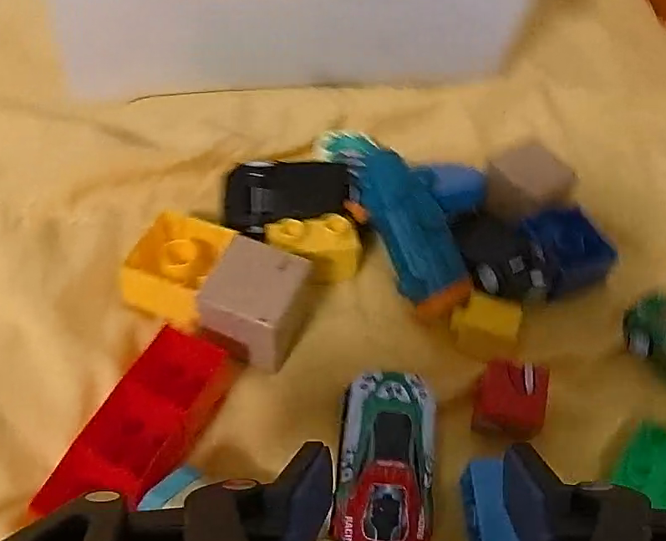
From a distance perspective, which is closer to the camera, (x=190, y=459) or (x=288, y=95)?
(x=190, y=459)

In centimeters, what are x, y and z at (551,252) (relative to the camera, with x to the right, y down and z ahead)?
(8.2, -0.8, 22.6)

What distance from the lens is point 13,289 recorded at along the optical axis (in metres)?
0.205

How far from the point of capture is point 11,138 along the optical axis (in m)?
0.247

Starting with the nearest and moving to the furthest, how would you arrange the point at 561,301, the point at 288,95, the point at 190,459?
the point at 190,459 → the point at 561,301 → the point at 288,95

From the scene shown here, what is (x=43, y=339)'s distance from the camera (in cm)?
19.3

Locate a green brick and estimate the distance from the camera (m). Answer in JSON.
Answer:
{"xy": [664, 467], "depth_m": 0.164}

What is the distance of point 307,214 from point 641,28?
33.0cm

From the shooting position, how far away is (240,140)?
245 millimetres

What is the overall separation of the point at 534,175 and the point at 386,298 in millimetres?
79

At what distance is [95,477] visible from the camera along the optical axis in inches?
5.92

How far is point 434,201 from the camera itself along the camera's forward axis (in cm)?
22.1

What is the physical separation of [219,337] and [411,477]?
7.4cm

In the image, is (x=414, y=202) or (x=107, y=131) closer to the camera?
(x=414, y=202)

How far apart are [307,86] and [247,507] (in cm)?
24.6

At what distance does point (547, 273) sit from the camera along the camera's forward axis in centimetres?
21.6

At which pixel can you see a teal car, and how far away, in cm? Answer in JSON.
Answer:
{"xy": [414, 232], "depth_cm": 21.3}

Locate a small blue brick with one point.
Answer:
(489,513)

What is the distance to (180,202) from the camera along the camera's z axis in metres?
0.234

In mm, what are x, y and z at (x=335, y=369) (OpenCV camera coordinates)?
(1, 32, 203)
